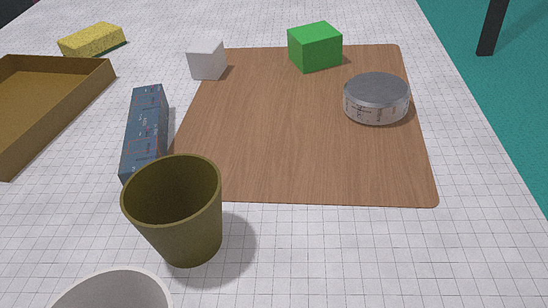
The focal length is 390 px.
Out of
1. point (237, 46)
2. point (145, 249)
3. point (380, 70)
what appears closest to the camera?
point (145, 249)

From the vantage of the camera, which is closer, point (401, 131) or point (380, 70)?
point (401, 131)

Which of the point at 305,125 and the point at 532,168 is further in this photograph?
the point at 532,168

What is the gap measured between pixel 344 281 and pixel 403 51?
0.439 meters

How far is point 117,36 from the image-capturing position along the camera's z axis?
735 mm

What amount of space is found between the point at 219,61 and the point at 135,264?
1.159ft

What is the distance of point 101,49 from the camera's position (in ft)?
2.361

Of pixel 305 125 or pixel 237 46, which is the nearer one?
pixel 305 125

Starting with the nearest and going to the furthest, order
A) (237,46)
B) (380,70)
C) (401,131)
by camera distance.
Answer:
(401,131) → (380,70) → (237,46)

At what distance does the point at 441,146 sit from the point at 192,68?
1.256ft

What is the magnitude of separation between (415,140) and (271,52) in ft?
1.035

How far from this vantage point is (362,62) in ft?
2.034

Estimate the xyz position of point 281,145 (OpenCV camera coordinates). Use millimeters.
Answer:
(9, -11, 483)

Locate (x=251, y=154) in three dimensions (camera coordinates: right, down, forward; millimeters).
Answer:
(-28, 1, 474)

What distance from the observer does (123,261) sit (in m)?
0.375

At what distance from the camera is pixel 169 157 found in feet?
1.197

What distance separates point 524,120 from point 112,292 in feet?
6.750

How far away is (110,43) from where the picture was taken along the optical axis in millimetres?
729

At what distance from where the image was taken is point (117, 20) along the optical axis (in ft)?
2.808

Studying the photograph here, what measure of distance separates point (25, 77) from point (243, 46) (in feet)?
1.276

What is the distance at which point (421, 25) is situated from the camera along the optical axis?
0.704m

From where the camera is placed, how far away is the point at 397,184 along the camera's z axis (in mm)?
416

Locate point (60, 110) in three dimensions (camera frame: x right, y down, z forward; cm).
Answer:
(-30.2, -6.2, 54.5)
